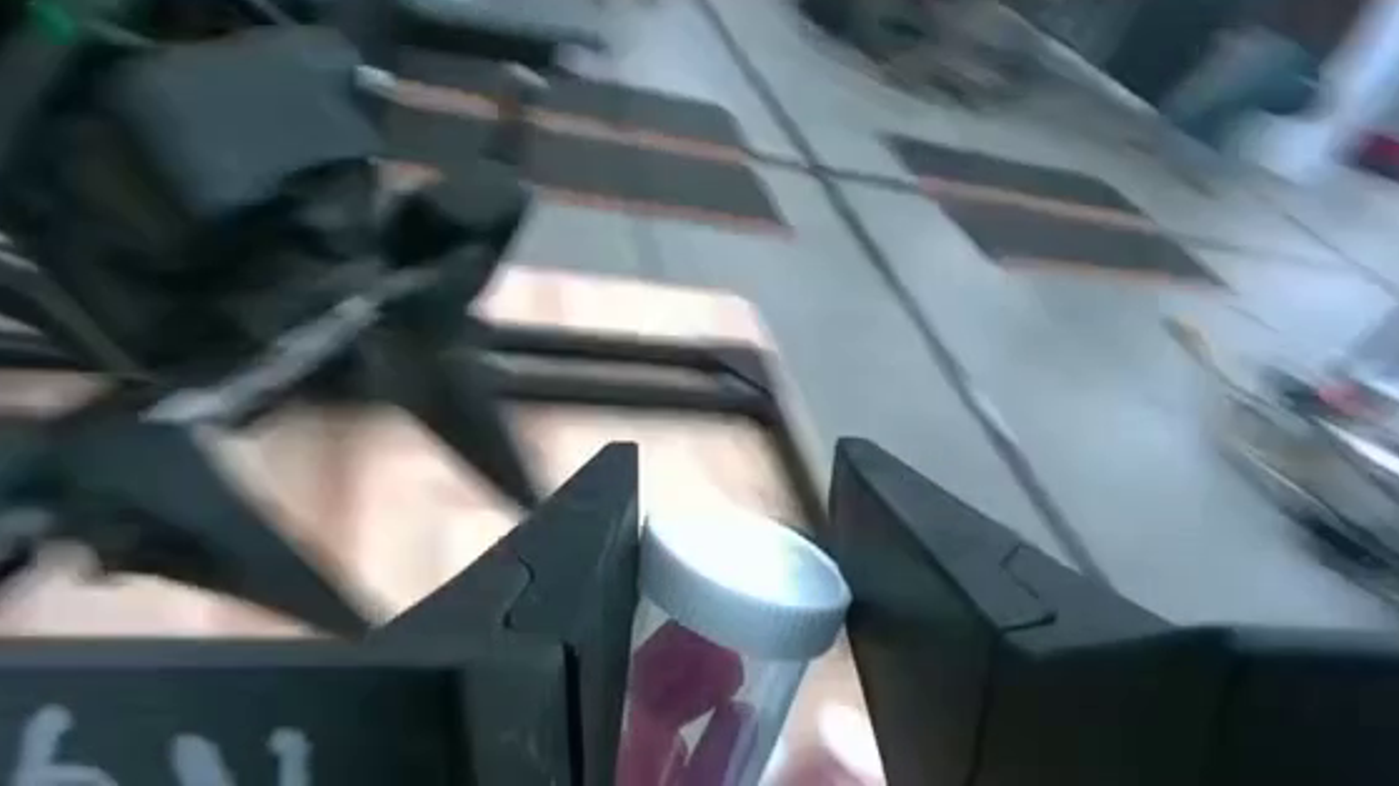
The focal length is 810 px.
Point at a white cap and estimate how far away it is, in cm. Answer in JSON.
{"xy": [734, 574], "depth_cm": 8.9}
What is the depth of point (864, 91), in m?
4.380
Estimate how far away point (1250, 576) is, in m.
2.185
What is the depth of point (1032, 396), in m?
2.560
